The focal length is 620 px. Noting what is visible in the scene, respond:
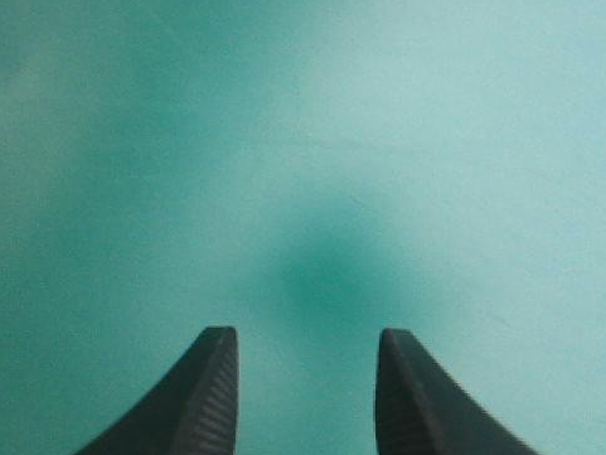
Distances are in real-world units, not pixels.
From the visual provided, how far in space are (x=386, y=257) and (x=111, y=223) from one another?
9.9 centimetres

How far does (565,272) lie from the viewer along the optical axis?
219 millimetres

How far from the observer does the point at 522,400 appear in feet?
0.73

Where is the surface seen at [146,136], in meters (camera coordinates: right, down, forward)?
(-0.056, -0.032, 0.221)

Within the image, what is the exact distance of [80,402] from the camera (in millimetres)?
226

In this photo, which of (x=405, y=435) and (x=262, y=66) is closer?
(x=405, y=435)

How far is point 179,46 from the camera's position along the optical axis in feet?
0.72

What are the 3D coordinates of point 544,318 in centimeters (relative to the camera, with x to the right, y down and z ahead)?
(8.5, 3.2, 22.0)

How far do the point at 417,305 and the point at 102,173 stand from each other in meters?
0.12

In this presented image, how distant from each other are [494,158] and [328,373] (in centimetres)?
9.5

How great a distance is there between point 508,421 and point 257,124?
13.7 cm

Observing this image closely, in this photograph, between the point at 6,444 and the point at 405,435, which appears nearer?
the point at 405,435

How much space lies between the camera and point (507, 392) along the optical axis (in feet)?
0.73

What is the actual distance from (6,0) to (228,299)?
13.3 centimetres

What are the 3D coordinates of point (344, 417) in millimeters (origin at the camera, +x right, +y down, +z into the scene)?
(15, 67, 222)

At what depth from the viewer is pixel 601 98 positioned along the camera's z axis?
0.703 ft

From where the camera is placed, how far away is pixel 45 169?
0.733 feet

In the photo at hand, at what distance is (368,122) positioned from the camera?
0.712 feet

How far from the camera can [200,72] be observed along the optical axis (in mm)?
218

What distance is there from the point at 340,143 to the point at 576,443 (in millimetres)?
134
